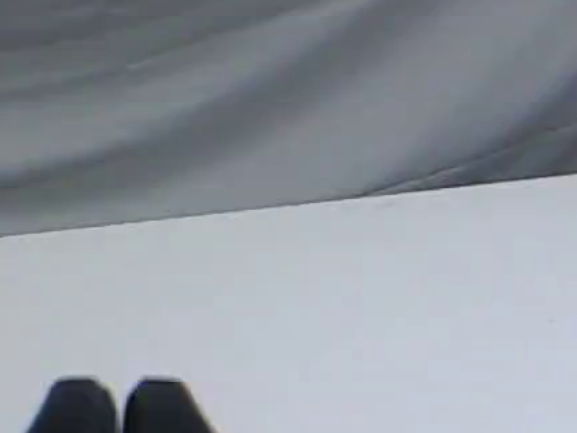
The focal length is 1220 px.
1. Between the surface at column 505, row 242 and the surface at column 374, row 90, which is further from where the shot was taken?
the surface at column 374, row 90
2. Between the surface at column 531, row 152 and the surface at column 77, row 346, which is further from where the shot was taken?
the surface at column 531, row 152
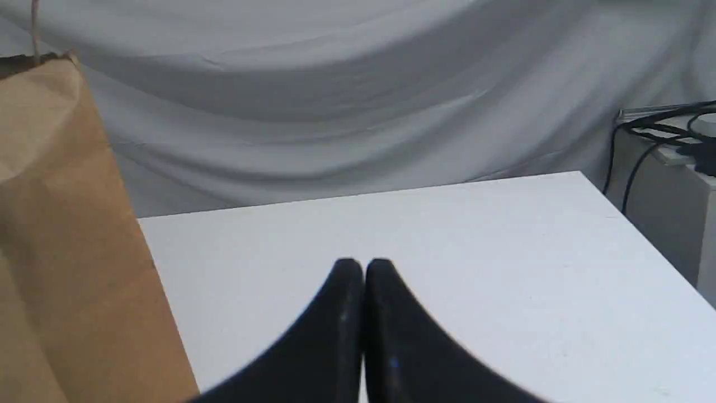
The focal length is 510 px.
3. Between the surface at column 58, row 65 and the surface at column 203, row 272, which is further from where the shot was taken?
the surface at column 203, row 272
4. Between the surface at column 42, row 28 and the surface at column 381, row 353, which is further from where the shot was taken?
the surface at column 42, row 28
